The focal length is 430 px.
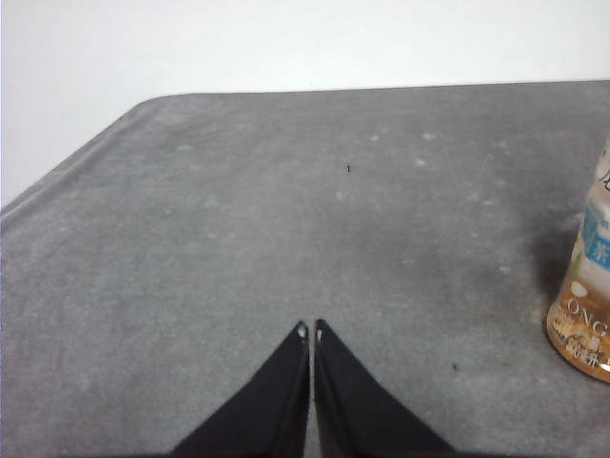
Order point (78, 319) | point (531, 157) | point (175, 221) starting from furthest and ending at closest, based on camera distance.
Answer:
1. point (531, 157)
2. point (175, 221)
3. point (78, 319)

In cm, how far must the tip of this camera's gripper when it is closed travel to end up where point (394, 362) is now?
14.9

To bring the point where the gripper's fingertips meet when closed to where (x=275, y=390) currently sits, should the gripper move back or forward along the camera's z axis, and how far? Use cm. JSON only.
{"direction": "back", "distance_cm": 3.8}

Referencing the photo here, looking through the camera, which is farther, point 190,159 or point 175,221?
point 190,159

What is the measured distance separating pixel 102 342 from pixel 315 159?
0.292m

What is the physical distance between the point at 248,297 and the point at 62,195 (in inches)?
10.86

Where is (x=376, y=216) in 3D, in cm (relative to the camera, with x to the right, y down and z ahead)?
(5.7, -1.2, 38.6)

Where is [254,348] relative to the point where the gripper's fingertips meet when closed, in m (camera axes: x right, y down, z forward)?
(-0.037, 0.045, 0.148)

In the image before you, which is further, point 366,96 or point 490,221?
point 366,96

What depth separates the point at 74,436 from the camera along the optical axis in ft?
0.754

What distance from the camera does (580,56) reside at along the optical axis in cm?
62.1

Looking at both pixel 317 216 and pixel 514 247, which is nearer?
pixel 514 247

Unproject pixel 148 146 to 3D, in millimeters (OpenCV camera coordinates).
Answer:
(-209, -106, 554)

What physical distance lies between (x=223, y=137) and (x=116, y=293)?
29.3 cm

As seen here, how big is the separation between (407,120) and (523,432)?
1.409ft

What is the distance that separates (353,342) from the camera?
0.270 meters

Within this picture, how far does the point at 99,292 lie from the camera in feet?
1.066

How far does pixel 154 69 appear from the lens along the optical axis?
0.688 meters

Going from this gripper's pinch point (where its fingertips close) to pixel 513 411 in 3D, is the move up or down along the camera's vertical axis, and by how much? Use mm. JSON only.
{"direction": "down", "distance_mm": 65}

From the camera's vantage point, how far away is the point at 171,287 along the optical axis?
32.4cm

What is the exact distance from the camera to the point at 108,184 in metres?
0.472

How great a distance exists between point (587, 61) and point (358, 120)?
0.350 m

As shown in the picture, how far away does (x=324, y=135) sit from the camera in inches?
21.56

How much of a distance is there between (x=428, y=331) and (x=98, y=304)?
23.1 cm

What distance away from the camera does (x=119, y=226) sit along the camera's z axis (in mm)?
399

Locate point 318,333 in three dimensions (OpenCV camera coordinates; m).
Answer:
(0.002, 0.028, 0.117)

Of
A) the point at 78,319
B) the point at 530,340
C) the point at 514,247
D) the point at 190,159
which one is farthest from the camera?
the point at 190,159
